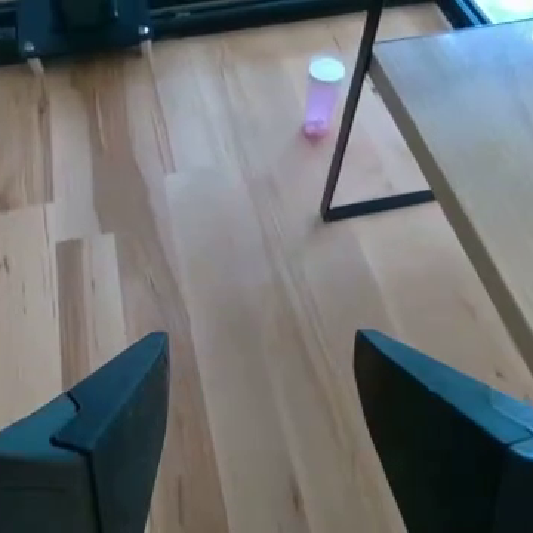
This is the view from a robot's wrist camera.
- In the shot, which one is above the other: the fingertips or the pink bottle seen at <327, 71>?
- the pink bottle seen at <327, 71>
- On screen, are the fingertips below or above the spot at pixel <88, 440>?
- above
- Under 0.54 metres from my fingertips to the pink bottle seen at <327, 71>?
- yes
